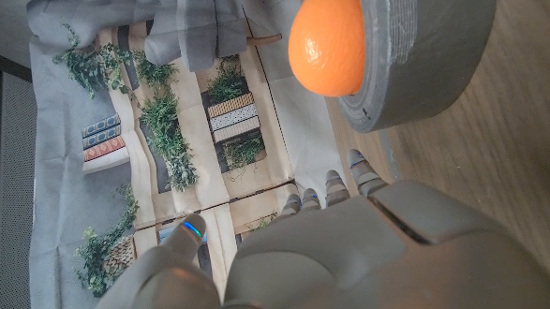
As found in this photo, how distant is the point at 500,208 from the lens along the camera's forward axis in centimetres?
11.4

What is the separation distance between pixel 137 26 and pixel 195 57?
0.237 metres

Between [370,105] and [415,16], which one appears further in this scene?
[370,105]

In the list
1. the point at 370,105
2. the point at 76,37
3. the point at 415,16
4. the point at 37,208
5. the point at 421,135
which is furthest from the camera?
the point at 76,37

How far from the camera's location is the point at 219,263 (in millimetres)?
511

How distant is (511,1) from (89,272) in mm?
769

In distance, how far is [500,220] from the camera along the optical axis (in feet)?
0.377

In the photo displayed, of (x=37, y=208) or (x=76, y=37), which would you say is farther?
(x=76, y=37)

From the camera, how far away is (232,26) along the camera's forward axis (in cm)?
61.6

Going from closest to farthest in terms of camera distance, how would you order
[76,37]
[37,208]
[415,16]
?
[415,16] < [37,208] < [76,37]

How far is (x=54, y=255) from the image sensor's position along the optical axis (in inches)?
20.47

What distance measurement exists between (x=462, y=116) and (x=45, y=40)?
1.108m

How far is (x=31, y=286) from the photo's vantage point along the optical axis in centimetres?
51.2

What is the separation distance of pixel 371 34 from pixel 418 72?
3.2cm

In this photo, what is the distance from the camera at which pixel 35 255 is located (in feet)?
1.747

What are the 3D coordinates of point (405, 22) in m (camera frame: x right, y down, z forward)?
(0.062, -0.058, 0.100)

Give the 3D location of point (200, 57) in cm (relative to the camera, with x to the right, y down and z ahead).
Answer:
(-20.1, -23.8, 56.4)

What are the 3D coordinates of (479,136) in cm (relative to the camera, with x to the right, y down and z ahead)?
(11.6, -0.9, 11.8)

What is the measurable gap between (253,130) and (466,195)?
17.58 inches

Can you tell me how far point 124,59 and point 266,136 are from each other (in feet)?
1.462

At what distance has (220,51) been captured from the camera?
574 mm

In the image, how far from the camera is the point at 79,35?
648 millimetres
